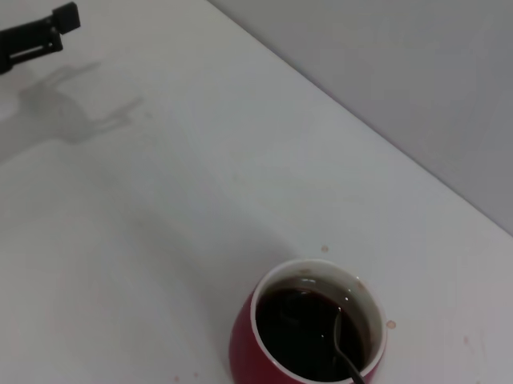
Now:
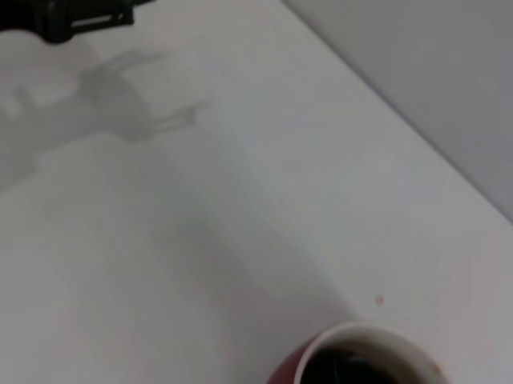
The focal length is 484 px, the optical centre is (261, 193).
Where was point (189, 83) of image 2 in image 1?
[125, 88]
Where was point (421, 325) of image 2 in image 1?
[358, 261]
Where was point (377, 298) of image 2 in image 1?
[319, 246]
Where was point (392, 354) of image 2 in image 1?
[328, 281]
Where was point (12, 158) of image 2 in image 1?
out of view
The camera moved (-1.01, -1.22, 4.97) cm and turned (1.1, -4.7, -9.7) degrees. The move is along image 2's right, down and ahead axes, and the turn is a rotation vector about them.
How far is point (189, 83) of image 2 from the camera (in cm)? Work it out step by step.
Match in image 1: (125, 88)
Lens distortion: small
Corrected for the turn = (125, 88) rotated by (-1.1, 4.7, 9.7) degrees = (186, 82)
Disparity in x = 186 - 189 = -3 px, too small to triangulate
Estimated depth ≈ 43.1 cm
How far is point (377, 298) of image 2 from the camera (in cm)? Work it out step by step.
Match in image 1: (319, 246)
Lens distortion: small
Corrected for the turn = (319, 246) rotated by (-1.1, 4.7, 9.7) degrees = (349, 269)
Disparity in y = 269 - 298 = -29 px
Pixels from centre = 269 - 193 = 76 px
Depth = (focal length × move down - pixels from centre × move ahead) / disparity = (484 × (-1.22) - 76 × 4.97) / (-29) = (-590.48 - 377.72) / (-29) = -968.2 / (-29) = 33.4 cm
